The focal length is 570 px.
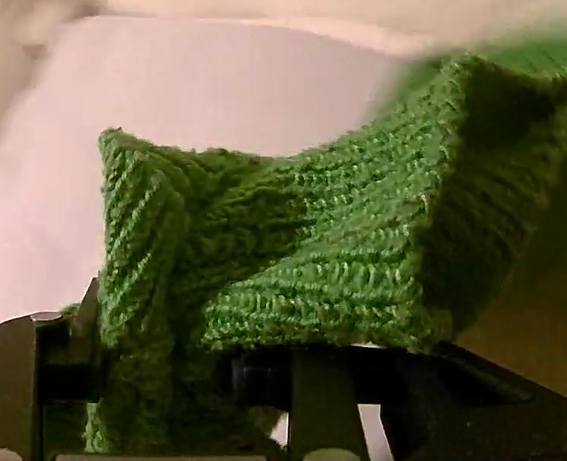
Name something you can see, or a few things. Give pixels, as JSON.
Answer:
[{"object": "sweater", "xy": [307, 230]}]

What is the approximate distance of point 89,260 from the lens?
61.5 cm

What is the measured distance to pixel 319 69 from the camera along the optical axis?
0.513 meters

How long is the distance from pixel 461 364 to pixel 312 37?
1.624 feet

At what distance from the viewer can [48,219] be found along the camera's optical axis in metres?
0.719

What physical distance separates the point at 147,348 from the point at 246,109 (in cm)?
48.5

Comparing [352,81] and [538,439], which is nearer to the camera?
[538,439]

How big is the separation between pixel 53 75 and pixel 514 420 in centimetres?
117.9

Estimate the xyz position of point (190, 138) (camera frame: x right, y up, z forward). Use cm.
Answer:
(-9.9, 9.8, 60.0)

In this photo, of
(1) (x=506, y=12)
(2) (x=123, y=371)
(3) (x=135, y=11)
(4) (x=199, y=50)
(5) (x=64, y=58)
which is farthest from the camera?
(5) (x=64, y=58)

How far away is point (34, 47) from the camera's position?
1.938 meters

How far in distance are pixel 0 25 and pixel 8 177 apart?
4.071ft

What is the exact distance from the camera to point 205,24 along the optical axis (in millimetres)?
708

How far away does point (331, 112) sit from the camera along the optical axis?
482 millimetres

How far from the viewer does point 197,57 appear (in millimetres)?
678

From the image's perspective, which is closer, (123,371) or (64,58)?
(123,371)

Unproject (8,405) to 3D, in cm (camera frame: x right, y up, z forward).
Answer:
(-3.5, -2.4, 6.7)

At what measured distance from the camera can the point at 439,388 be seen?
80 millimetres
